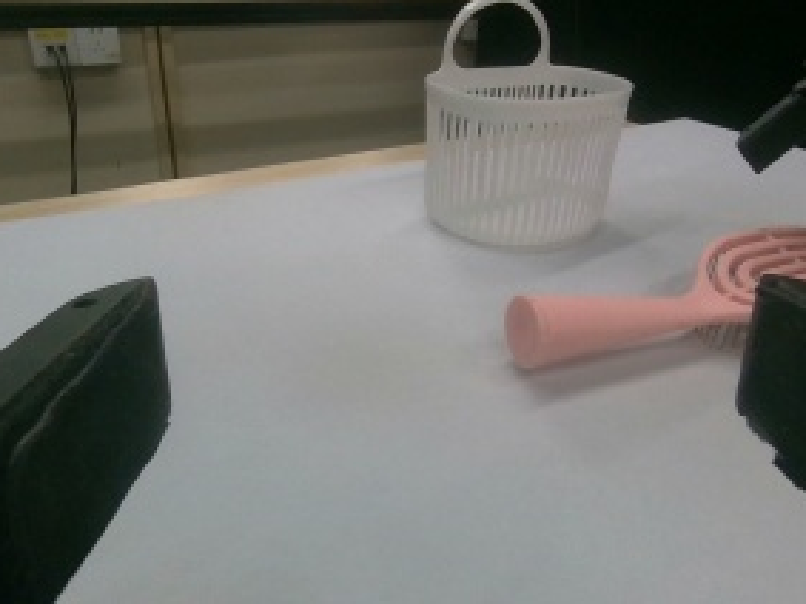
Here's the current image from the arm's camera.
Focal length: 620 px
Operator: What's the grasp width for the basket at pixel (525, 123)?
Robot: 12.0 cm.
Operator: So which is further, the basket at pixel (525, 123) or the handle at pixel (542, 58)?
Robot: The handle.
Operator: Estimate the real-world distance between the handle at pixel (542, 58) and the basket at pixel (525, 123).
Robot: 11.5 cm.
